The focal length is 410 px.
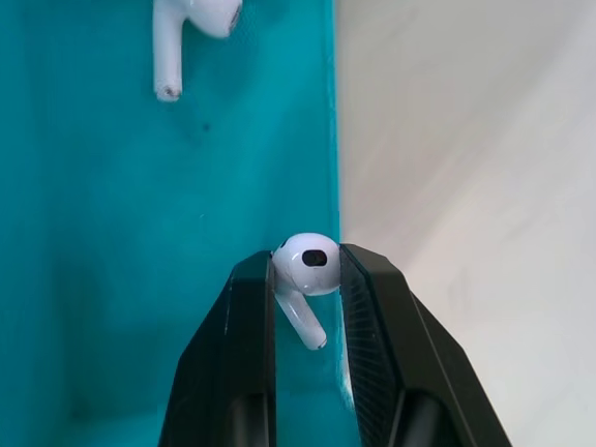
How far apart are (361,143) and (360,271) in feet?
0.20

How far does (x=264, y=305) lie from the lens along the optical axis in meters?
0.07

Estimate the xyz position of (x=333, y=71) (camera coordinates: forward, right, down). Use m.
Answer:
(0.124, 0.011, -0.046)

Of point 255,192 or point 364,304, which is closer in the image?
point 364,304

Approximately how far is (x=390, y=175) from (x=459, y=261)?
1.65 inches

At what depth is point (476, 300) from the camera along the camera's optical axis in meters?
0.15

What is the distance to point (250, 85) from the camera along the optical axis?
12.3cm

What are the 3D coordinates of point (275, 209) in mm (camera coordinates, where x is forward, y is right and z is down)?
(131, -7, -4)

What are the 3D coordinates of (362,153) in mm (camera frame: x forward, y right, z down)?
(131, 20, -22)

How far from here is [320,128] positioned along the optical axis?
0.431ft

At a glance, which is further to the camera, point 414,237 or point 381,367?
point 414,237

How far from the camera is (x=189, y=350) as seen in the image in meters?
0.07

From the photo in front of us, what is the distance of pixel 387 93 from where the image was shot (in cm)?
13.0

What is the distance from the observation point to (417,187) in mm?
138

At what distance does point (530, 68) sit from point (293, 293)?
0.11 meters

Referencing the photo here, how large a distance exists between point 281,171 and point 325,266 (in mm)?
43

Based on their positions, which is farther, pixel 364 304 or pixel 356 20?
pixel 356 20

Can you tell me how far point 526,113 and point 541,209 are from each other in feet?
0.12

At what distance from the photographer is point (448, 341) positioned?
2.66 inches

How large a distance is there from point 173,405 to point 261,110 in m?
0.09

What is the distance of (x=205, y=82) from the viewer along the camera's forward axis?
0.392 feet
